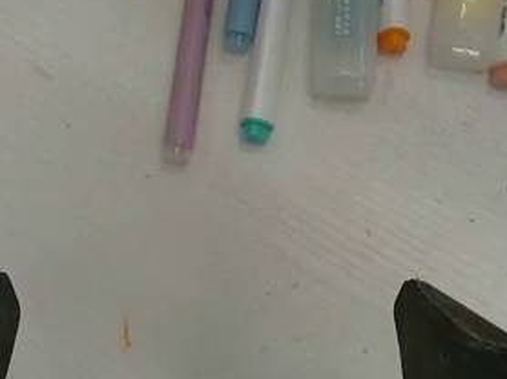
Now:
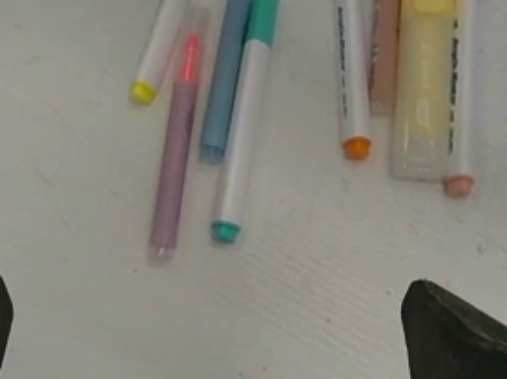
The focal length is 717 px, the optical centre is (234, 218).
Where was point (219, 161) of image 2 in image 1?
[247, 49]
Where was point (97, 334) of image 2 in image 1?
[105, 247]
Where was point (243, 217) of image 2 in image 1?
[274, 114]
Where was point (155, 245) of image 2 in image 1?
[170, 147]
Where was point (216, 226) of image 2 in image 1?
[244, 125]
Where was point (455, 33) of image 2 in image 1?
out of view
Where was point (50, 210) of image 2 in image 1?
[49, 108]
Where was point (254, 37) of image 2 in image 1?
out of view
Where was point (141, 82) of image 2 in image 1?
out of view
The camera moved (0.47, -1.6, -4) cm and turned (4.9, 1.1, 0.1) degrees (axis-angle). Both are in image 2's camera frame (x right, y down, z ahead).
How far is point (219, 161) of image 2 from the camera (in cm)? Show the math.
In image 1: (247, 49)
Lens distortion: small
With the camera's turn undone = (247, 49) rotated by (-4.9, -1.1, -0.1) degrees = (233, 113)
Disparity in y = 113 - 161 = -48 px
Pixels from centre = 113 - 218 = -105 px
Depth = (focal length * move down - pixels from centre * move ahead) / disparity = (717 * (-1.6) - (-105) * (-4)) / (-48) = (-1147.2 - 420) / (-48) = -1567.2 / (-48) = 32.6 cm
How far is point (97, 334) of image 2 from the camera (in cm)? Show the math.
In image 1: (105, 247)
Lens distortion: small
With the camera's turn undone = (105, 247) rotated by (-4.9, -1.1, -0.1) degrees = (90, 309)
Disparity in y = 309 - 334 = -25 px
Pixels from centre = 309 - 218 = 91 px
Depth = (focal length * move down - pixels from centre * move ahead) / disparity = (717 * (-1.6) - 91 * (-4)) / (-25) = (-1147.2 - (-364)) / (-25) = -783.2 / (-25) = 31.3 cm
